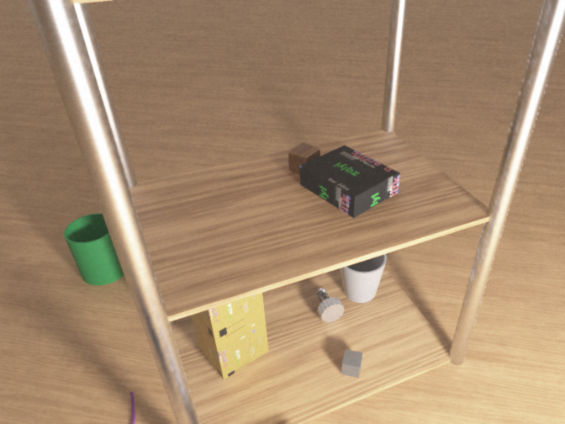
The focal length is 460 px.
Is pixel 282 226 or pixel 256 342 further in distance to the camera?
pixel 256 342

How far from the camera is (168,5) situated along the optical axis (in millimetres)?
2525

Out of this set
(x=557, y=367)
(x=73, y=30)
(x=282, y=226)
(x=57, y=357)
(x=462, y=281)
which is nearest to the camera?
(x=73, y=30)

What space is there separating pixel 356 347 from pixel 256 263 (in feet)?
0.973

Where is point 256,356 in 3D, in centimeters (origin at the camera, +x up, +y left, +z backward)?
(-20.6, 3.7, -65.8)

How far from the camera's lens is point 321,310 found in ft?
2.272

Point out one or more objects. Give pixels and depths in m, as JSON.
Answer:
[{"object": "cup", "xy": [362, 281], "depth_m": 0.694}, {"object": "mug", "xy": [95, 253], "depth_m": 0.772}, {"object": "block", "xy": [302, 156], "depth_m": 0.556}, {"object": "bolt", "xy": [329, 306], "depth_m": 0.685}]

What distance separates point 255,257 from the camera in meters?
0.456

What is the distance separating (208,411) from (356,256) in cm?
31.4

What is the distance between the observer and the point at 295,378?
0.631 m

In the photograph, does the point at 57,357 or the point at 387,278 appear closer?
the point at 57,357

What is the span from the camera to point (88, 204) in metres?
1.016

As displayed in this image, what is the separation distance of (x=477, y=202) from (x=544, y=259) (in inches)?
15.55

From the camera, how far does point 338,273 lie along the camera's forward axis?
0.791 meters

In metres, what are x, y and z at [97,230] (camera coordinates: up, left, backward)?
(-0.034, 0.328, -0.840)

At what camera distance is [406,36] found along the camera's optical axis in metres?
1.936

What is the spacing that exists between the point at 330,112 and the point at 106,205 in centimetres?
110.1

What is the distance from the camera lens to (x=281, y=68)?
1.662 m
